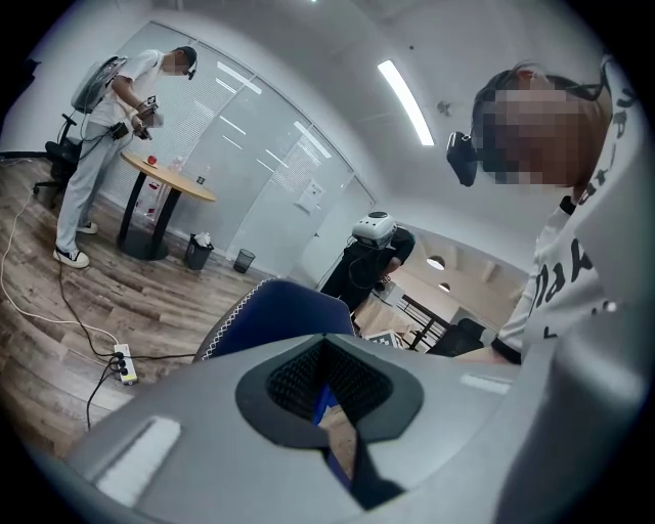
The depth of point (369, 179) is 2.87 m.
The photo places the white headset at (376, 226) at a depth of 1.23 m.
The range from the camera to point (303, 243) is 2.68 m.
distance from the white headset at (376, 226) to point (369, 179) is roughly 2.19 m
